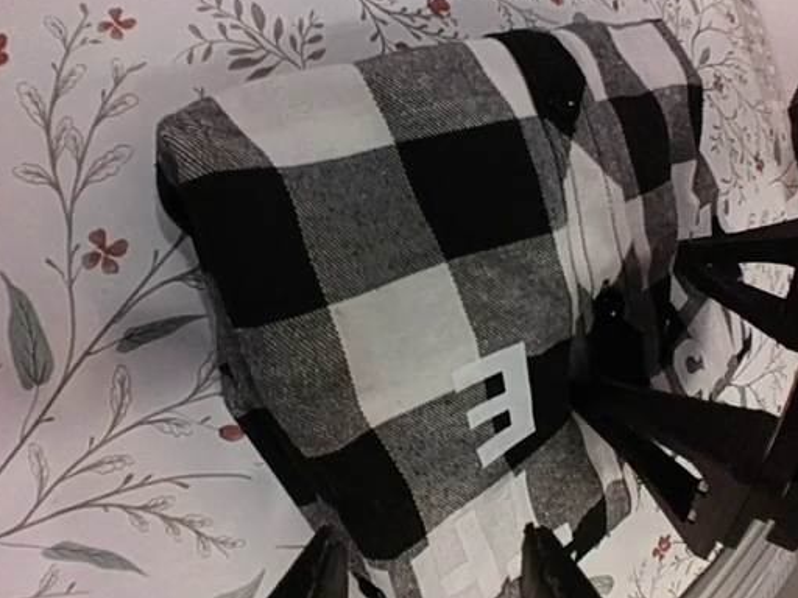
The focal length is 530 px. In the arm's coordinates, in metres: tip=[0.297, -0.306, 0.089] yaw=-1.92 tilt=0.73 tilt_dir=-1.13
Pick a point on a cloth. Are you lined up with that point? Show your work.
Cloth: pixel (415, 225)
Going straight down, the gripper lands at: (352, 491)
Offset right in the picture ≈ 0.017 m
Offset up in the picture ≈ 0.069 m
Picture right, in the arm's axes = (cos(yaw), sin(yaw)) = (cos(-1.92), sin(-1.92)) = (-0.342, -0.940)
Picture up, in the arm's axes = (-sin(yaw), cos(yaw)) = (0.940, -0.342)
Move = offset right × picture right + offset up × picture up = 0.017 × (-0.342, -0.940) + 0.069 × (0.940, -0.342) = (0.059, -0.040) m
New position = tip + move = (0.297, -0.306) + (0.059, -0.040) = (0.356, -0.346) m
Length of the move = √(0.059² + (-0.040)²) = 0.071 m
Lined up (within 0.02 m)? 0.071 ≥ 0.02, so no
